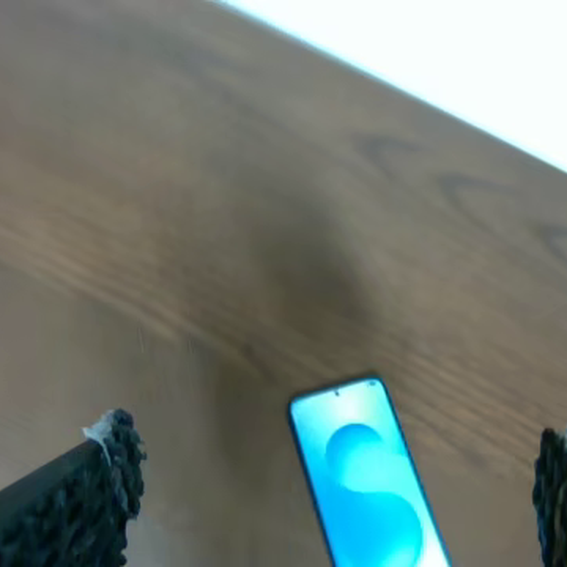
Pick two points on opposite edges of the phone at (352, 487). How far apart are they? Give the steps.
Physical size ≈ 7.3 cm
Edge pixels: (314, 500), (414, 466)
Apparent size = sqrt((414 - 314)^2 + (500 - 466)^2) = 106 px
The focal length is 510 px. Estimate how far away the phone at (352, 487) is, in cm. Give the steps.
Depth = focal length * physical size / apparent size = 510 * 7.3 / 106 = 35.1 cm
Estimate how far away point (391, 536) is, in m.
0.327
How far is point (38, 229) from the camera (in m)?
0.358
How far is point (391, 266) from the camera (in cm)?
43.6
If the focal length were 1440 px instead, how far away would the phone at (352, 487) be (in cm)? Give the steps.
Depth = focal length * physical size / apparent size = 1440 * 7.3 / 106 = 99.2 cm
